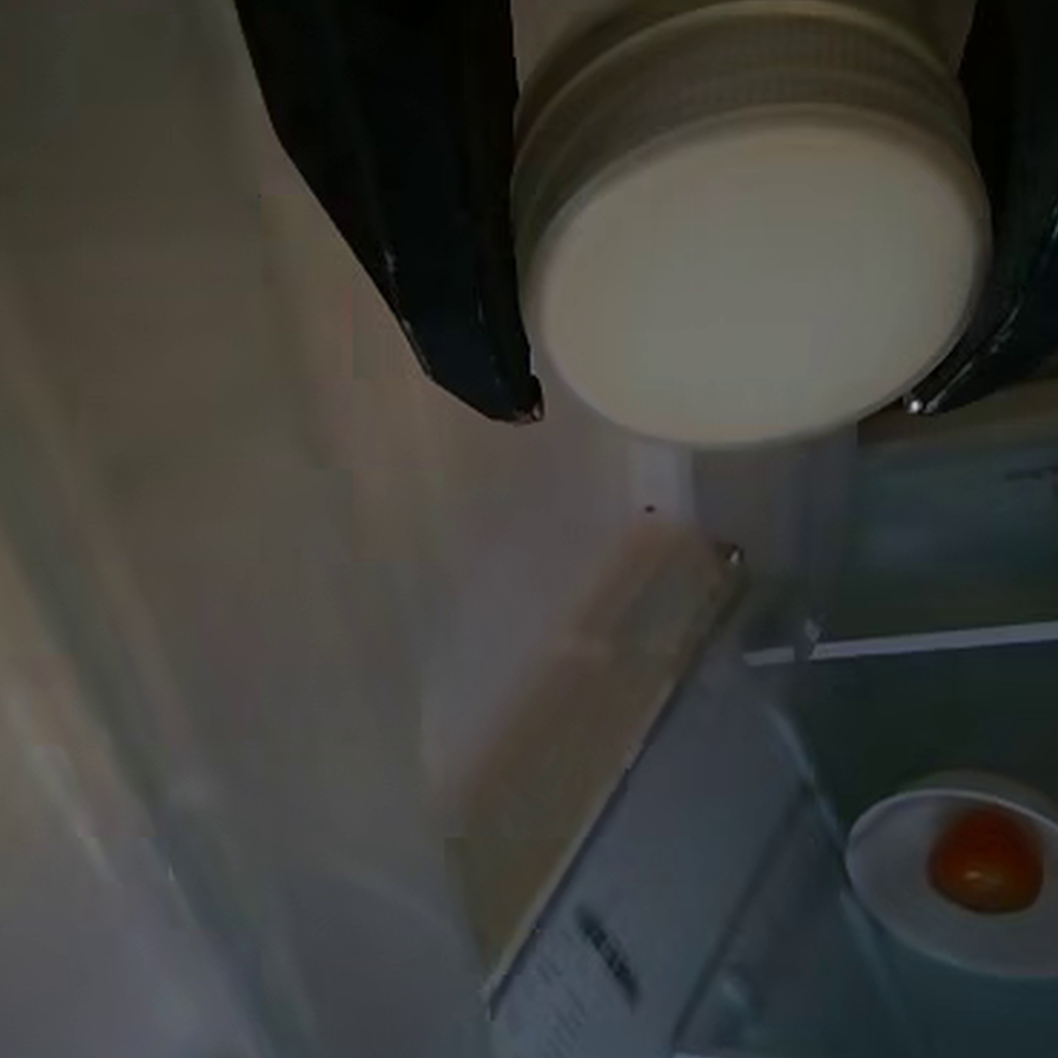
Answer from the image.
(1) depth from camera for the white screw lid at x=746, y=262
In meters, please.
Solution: 0.080 meters
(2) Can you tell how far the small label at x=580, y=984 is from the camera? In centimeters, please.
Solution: 46.0 centimeters
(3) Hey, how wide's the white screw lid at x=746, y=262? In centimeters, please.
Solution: 3.2 centimeters
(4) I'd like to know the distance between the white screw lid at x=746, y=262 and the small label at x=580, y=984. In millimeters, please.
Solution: 429 millimeters
